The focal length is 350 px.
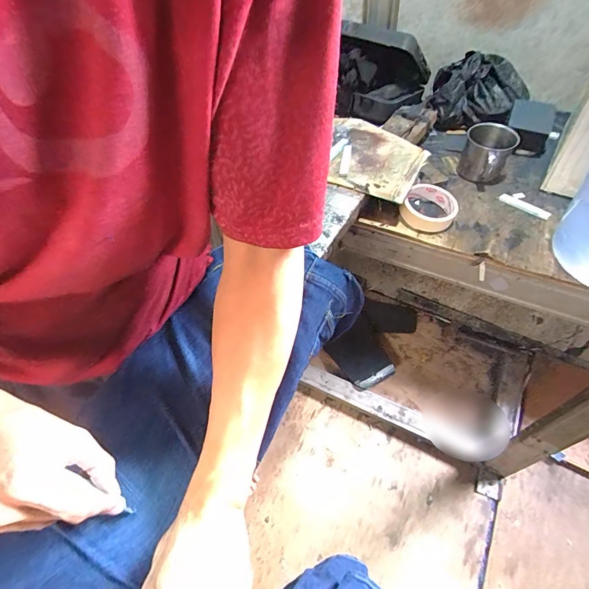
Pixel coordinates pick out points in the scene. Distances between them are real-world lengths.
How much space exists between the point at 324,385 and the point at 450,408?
45.2cm

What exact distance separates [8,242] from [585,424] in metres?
1.03

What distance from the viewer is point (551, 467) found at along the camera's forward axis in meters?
1.05

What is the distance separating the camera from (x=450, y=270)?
582 millimetres

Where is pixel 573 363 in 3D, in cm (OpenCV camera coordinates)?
(95.4, 23.5, 118.7)

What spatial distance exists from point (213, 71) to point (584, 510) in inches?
55.70

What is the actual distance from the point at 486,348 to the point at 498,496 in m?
0.47

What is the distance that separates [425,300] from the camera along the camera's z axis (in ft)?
4.46

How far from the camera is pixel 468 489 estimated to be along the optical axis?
3.482ft

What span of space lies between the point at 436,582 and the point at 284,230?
115.3 cm

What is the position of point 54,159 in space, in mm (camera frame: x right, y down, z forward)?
(-134, -76, 194)

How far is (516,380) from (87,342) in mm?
1297

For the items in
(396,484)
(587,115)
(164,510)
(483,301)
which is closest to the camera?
(164,510)

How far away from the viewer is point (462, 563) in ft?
3.20

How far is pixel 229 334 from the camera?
31.7 cm

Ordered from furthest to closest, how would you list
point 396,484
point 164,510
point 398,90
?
point 396,484
point 398,90
point 164,510

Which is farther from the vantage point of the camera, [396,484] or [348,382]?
[348,382]

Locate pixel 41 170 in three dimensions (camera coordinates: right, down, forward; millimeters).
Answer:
(-143, -70, 195)

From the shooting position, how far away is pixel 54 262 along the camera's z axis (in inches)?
9.92

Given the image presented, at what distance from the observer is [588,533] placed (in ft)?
3.22

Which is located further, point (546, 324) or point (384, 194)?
point (546, 324)

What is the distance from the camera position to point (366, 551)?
0.99 metres

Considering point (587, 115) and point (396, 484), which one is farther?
point (396, 484)
